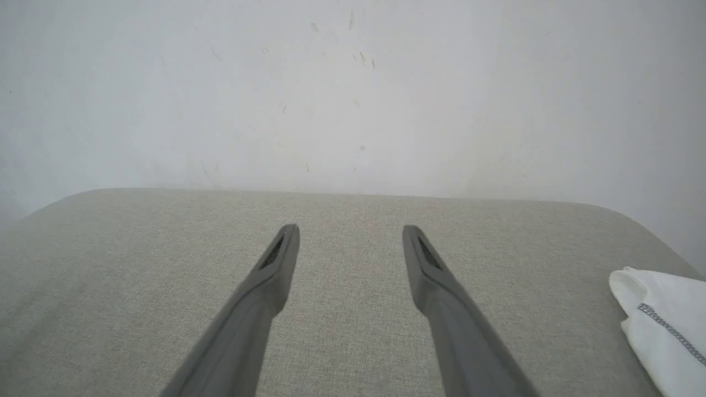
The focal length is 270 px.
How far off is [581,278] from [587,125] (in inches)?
12.79

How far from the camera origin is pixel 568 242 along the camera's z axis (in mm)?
331

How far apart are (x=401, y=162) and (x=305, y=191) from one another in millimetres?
237

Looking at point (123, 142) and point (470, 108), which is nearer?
point (470, 108)

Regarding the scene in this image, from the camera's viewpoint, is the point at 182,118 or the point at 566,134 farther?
the point at 182,118

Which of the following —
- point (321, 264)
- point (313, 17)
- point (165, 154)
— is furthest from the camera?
point (165, 154)

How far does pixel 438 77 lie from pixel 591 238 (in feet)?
1.074

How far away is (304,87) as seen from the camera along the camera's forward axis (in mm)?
515

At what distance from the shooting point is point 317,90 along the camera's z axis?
0.513 meters

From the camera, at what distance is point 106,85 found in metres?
0.595

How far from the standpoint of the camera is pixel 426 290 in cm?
8.0

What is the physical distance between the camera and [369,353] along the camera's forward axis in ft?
0.710

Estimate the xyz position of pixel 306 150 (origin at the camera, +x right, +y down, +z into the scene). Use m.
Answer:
(-0.097, -0.103, 0.592)

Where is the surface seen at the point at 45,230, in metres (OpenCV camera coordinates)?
(-0.461, 0.050, 0.389)

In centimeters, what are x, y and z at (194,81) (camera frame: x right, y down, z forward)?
(-32.0, -23.8, 55.1)

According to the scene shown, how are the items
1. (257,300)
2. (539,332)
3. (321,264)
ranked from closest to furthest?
(257,300) → (539,332) → (321,264)

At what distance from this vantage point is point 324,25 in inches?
17.70

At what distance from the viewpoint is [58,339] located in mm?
235

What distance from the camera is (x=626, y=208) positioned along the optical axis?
0.521 m

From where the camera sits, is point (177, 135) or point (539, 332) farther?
point (177, 135)

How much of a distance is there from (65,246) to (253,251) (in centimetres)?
26.9

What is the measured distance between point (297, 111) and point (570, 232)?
19.46 inches

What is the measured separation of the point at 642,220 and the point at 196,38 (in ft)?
3.115
